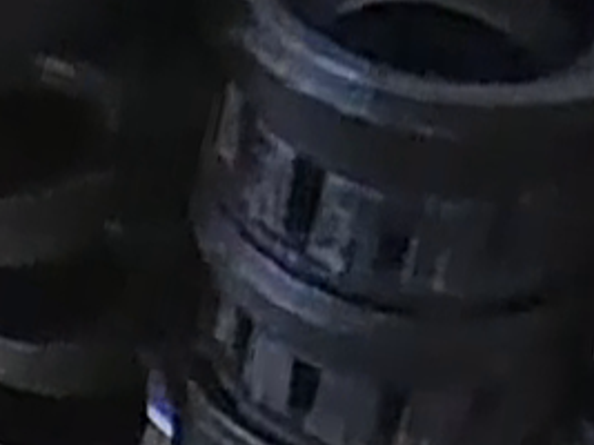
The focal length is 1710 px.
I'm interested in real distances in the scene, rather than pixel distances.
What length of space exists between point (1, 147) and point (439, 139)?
188 millimetres

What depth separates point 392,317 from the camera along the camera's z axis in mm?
548

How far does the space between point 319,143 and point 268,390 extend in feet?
0.446

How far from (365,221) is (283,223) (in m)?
0.028

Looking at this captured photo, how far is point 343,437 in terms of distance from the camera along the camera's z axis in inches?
23.72

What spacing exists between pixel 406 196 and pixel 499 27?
0.316 feet

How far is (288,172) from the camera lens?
21.07 inches

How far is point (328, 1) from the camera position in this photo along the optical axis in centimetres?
58.1

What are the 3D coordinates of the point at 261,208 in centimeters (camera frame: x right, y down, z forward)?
(-1.1, -0.5, 54.5)

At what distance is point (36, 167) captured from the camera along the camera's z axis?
614 mm

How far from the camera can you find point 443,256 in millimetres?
538

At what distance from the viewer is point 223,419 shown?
2.062 feet

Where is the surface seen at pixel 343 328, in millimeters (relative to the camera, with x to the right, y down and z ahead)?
(15, 34, 559)

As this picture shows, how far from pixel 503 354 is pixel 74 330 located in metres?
0.193

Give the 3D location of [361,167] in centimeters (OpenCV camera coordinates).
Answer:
(2.0, -1.7, 51.6)

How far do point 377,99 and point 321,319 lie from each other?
101 millimetres

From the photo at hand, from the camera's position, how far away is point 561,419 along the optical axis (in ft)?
1.964

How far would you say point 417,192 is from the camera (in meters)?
0.518
